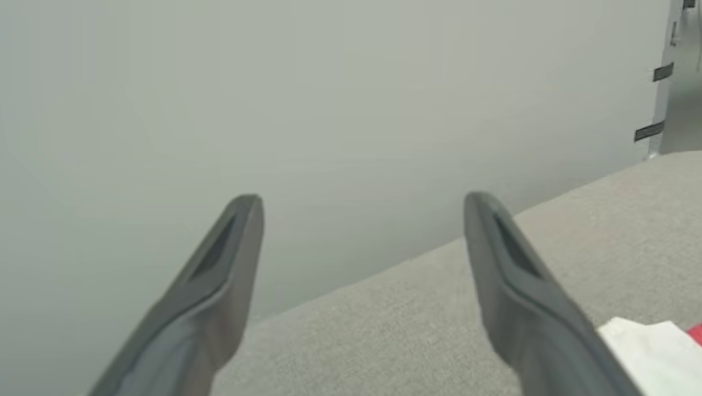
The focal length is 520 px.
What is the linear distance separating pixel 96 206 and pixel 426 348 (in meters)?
0.355

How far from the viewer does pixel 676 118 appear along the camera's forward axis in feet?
5.269

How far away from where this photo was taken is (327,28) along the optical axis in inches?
20.37

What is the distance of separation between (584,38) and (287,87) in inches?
15.92

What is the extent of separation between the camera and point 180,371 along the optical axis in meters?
0.070

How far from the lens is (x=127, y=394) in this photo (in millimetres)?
64

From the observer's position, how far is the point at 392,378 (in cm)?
32.7

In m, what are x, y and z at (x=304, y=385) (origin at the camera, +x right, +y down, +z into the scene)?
(-0.030, 0.121, 0.333)

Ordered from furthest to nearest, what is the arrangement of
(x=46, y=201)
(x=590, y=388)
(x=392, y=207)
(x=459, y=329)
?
(x=392, y=207) > (x=46, y=201) > (x=459, y=329) > (x=590, y=388)

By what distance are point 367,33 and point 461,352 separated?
1.135ft

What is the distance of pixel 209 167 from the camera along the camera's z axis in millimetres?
531

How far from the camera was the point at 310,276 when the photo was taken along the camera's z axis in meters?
0.639

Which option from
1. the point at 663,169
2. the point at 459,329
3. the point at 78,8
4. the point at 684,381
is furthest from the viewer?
the point at 663,169

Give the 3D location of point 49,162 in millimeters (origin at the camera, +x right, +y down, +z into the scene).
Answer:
(-284, -33, 468)

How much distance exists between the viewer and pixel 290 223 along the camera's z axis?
59.8cm

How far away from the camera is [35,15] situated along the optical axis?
0.414 meters

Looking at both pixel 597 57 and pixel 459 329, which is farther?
pixel 597 57

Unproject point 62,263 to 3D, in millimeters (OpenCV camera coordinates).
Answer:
(-295, 67, 513)

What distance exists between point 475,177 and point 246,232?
0.615m

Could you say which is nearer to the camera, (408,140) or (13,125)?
(13,125)

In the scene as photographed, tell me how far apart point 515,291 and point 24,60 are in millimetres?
482

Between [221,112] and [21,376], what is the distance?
36.4 cm
